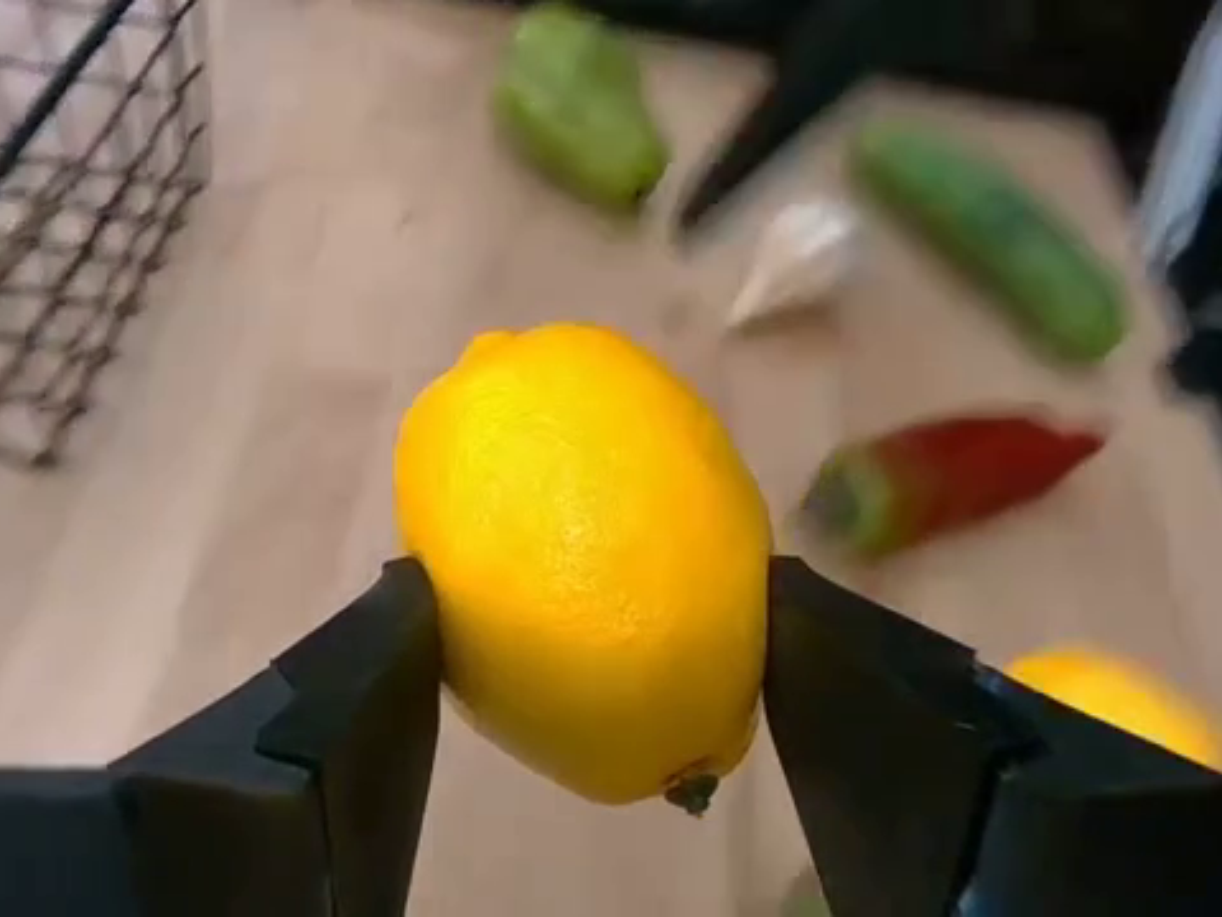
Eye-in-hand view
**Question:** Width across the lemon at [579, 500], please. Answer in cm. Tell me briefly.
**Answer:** Roughly 4.1 centimeters.

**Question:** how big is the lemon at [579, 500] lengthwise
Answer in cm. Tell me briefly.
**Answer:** Looks like 6.0 centimeters.

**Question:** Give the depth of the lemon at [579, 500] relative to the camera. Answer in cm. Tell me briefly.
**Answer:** About 9.4 centimeters from the camera.

